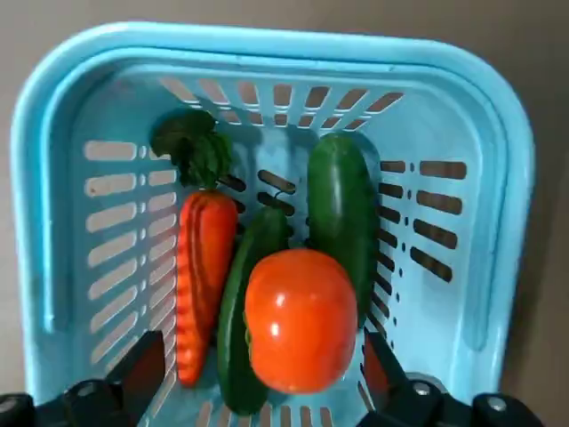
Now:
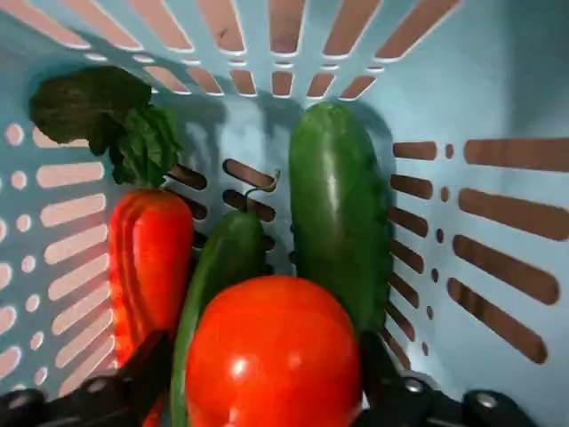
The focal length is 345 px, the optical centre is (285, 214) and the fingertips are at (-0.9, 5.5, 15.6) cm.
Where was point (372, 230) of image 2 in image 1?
[364, 221]
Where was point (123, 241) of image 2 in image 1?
[192, 225]
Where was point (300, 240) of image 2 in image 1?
[314, 227]
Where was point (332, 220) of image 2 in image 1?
[337, 212]
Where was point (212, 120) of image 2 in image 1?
[251, 141]
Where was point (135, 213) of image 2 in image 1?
[201, 206]
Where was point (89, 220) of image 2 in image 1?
[167, 210]
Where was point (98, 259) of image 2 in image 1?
[170, 238]
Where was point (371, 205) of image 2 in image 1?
[363, 204]
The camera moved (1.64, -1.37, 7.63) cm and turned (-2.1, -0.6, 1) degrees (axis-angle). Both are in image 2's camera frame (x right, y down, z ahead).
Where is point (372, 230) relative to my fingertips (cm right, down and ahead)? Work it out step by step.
In image 1: (364, 221)
Lens distortion: small
Corrected for the turn = (364, 221) rotated by (2.1, 0.6, -1) degrees = (368, 207)
Shift in y = 207 - 230 = -23 px
Pixels from centre = 207 - 214 = -7 px
Depth = (focal length × move down - pixels from centre × move ahead) / shift = (345 × (-1.37) - (-7) × 7.63) / (-23) = (-472.65 - (-53.41)) / (-23) = -419.24 / (-23) = 18.2 cm
Right of the camera = (x - centre x) × depth / focal length = (372 - 285) × 18.2 / 345 = 4.6 cm
Down from the camera = (y - centre y) × depth / focal length = (230 - 214) × 18.2 / 345 = 0.8 cm
Offset = (right, down, depth) - fingertips = (4.6, 0.8, 18.2) - (-0.9, 5.5, 15.6) = (5.5, -4.7, 2.6) cm
If I closed now, would that point be between the fingertips? no
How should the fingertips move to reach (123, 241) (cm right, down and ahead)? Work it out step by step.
In image 1: (192, 225)
Lens distortion: small
Corrected for the turn = (192, 225) rotated by (2.1, 0.6, -1) degrees = (196, 214)
Shift in x = 196 - 123 = 73 px
Pixels from centre = 196 - 285 = -89 px
Depth = (focal length × move right - pixels from centre × move ahead) / shift = (345 × 1.64 - (-89) × 7.63) / 73 = (565.8 - (-679.07)) / 73 = 1244.87 / 73 = 17.1 cm
Right of the camera = (x - centre x) × depth / focal length = (123 - 285) × 17.1 / 345 = -8.0 cm
Down from the camera = (y - centre y) × depth / focal length = (241 - 214) × 17.1 / 345 = 1.3 cm
Offset = (right, down, depth) - fingertips = (-8.0, 1.3, 17.1) - (-0.9, 5.5, 15.6) = (-7.1, -4.2, 1.5) cm
If I closed now, would that point be between the fingertips? no
